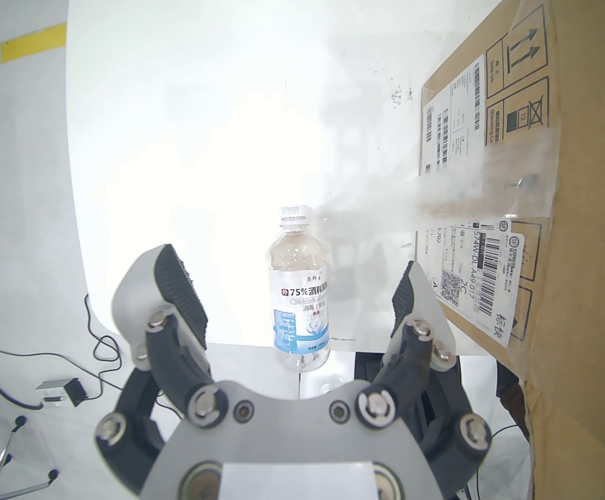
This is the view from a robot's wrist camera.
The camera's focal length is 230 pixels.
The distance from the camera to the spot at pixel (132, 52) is 24.1 cm.
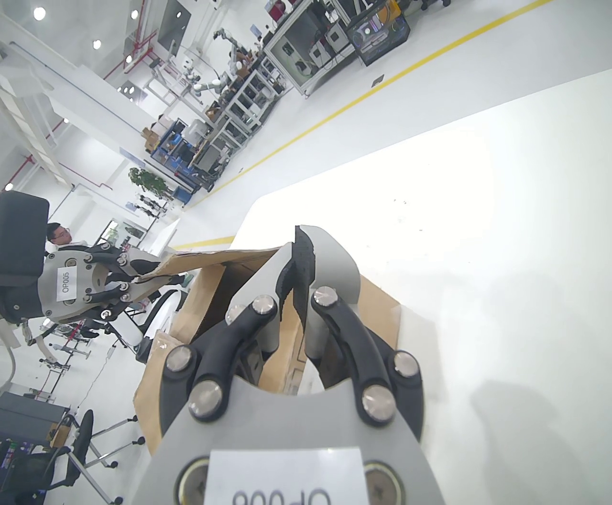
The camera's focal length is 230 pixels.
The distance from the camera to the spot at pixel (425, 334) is 24.5 cm.
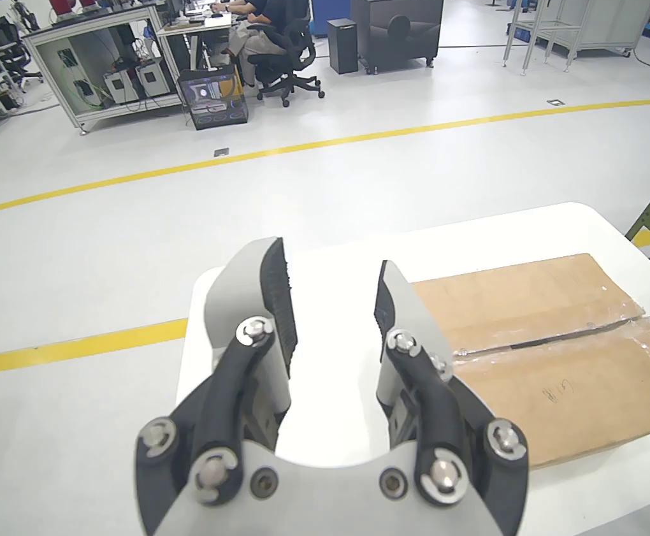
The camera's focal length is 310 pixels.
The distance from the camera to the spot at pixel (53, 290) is 111.5 cm.
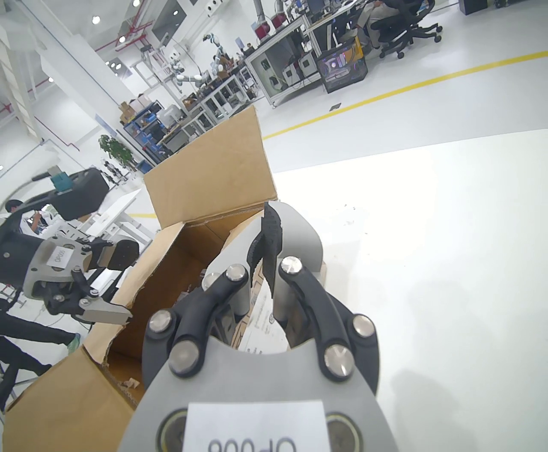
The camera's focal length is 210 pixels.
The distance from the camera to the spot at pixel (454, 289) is 21.9 cm.
